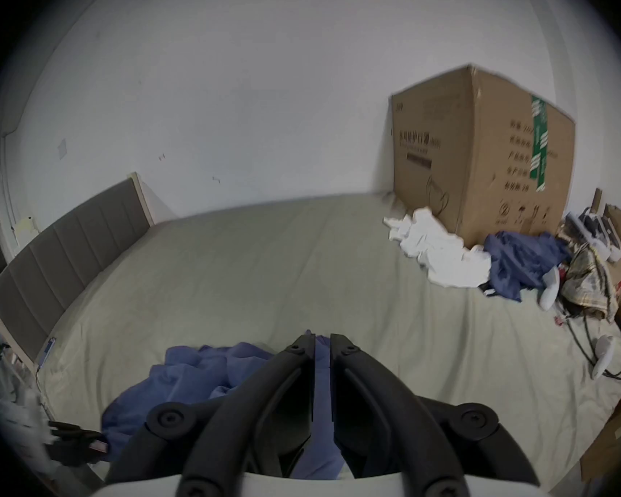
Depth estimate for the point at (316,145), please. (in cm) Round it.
That's 90 centimeters.
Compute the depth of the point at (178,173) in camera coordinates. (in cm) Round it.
I'd say 99 centimeters.
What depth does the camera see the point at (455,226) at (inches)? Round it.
18 inches, roughly.
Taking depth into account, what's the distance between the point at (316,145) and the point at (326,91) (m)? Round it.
approx 0.27 meters
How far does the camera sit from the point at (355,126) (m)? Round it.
That's 0.84 meters.
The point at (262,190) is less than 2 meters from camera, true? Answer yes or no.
Yes.
